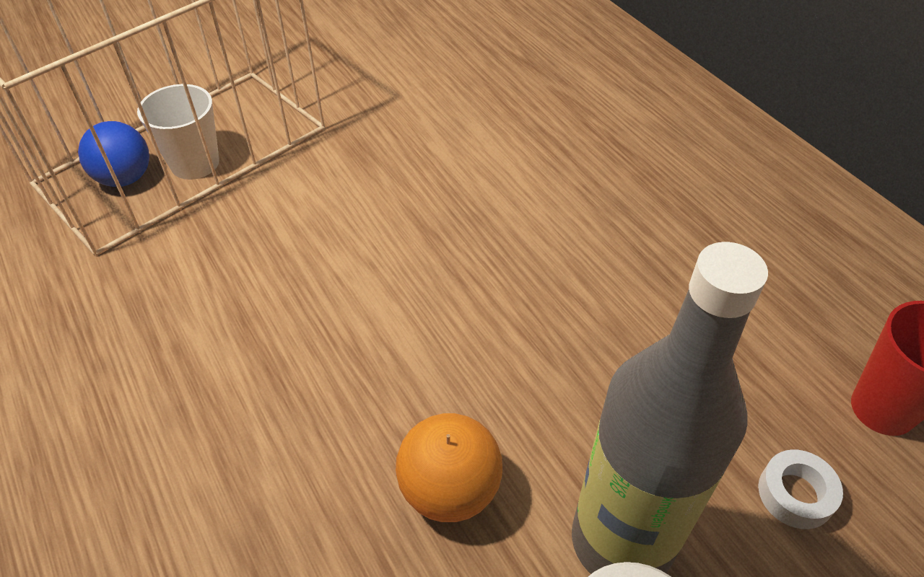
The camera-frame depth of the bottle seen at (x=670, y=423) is 39.1 centimeters.
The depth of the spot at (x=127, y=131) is 77.7 centimeters.
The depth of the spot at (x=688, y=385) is 37.9 centimeters.
